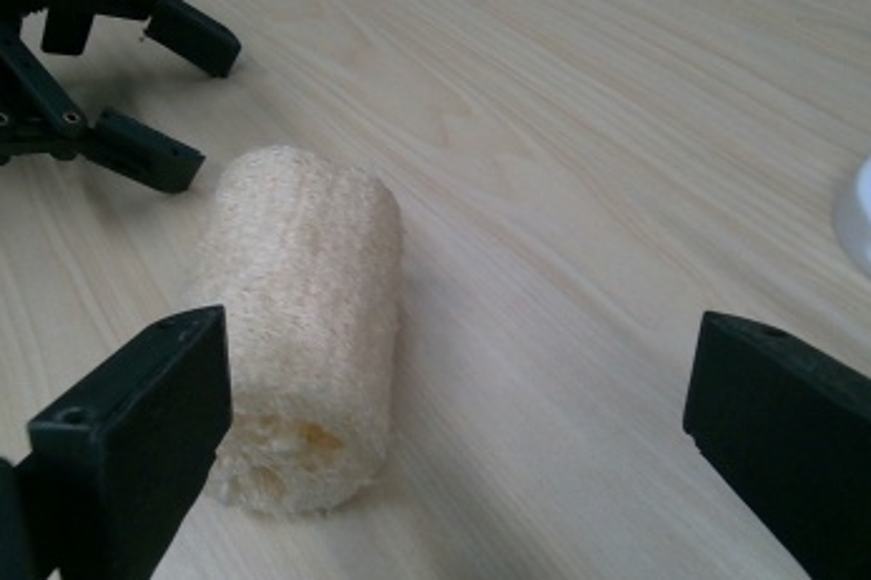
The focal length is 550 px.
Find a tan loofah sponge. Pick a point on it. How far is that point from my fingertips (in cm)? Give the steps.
Where the fingertips would meet: at (446, 322), depth ≈ 11.2 cm
Tan loofah sponge: at (299, 259), depth ≈ 13.4 cm
Forward = object depth - fingertip depth = 13.4 - 11.2 = 2.2 cm
Right of the fingertips ≈ -3.4 cm
Down from the fingertips ≈ -1.4 cm
Total distance = √(forward² + right² + down²) = √(2.2² + (-3.4)² + (-1.4)²) = 4.3 cm
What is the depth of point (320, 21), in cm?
30.4
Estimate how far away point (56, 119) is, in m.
0.19
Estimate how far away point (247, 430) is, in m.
0.13
